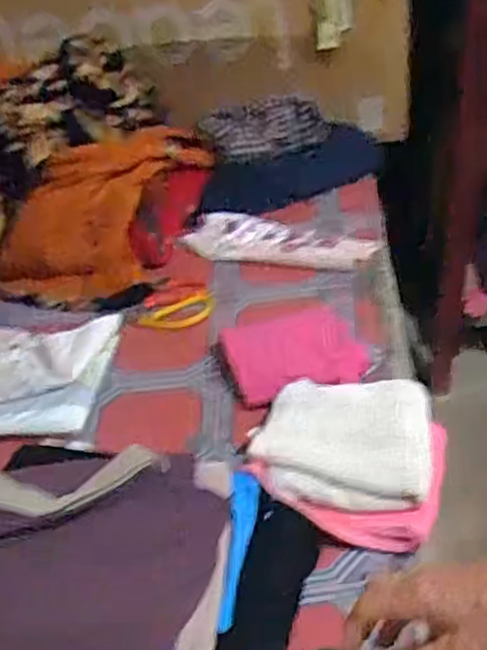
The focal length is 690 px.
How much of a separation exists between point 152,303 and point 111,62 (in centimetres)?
44.9

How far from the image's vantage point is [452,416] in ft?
5.445

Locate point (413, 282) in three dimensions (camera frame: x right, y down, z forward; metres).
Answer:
(0.428, -0.096, 1.701)

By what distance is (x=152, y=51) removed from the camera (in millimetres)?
1392

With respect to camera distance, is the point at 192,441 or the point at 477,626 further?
the point at 192,441

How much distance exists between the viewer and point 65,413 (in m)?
0.888

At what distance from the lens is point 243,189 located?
1391 millimetres

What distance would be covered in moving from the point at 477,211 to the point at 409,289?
0.246 meters

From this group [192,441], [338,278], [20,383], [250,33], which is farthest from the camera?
[250,33]

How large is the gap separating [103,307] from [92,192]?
216 millimetres

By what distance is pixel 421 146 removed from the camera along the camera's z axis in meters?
1.402

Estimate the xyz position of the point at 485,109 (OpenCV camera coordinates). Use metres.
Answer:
(0.471, -0.402, 1.356)

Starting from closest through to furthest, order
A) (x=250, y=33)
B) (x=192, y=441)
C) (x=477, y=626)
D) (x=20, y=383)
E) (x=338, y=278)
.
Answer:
(x=477, y=626) → (x=192, y=441) → (x=20, y=383) → (x=338, y=278) → (x=250, y=33)

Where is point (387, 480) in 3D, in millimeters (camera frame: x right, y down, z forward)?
(148, 160, 672)

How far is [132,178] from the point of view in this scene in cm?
123.2

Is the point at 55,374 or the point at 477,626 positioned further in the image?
the point at 55,374

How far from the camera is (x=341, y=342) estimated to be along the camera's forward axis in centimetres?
92.0

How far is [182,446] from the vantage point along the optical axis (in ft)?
2.774

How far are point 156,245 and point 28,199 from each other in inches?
7.97

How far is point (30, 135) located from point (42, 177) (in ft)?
0.200

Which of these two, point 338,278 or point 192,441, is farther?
point 338,278

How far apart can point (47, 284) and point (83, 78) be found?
362 millimetres

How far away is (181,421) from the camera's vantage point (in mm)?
857
